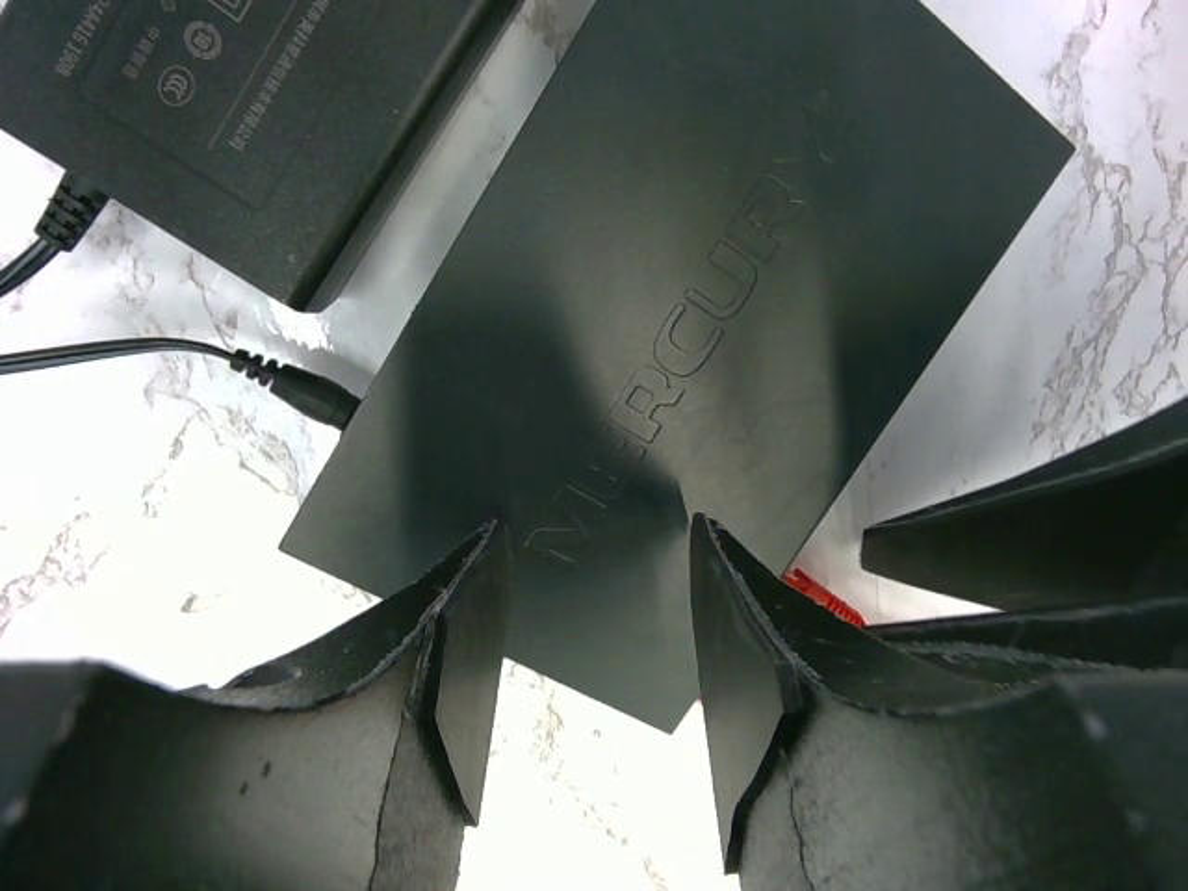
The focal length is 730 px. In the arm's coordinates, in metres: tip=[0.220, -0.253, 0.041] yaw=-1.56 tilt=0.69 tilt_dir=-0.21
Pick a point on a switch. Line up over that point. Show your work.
Switch: pixel (743, 279)
Going straight down, the gripper lands at: (591, 529)
Error right in the picture ≈ 0.031 m
Error up in the picture ≈ 0.052 m
Picture right, in the arm's axes = (cos(yaw), sin(yaw)) = (cos(-1.56), sin(-1.56)) = (0.011, -1.000)
Picture up, in the arm's axes = (-sin(yaw), cos(yaw)) = (1.000, 0.011)
Move = error right × picture right + error up × picture up = 0.031 × (0.011, -1.000) + 0.052 × (1.000, 0.011) = (0.052, -0.030) m
New position = tip + move = (0.220, -0.253) + (0.052, -0.030) = (0.272, -0.283) m
Distance to move = √(0.052² + (-0.030)²) = 0.060 m
Lined up to begin with (within 0.02 m)? 0.060 ≥ 0.02, so no
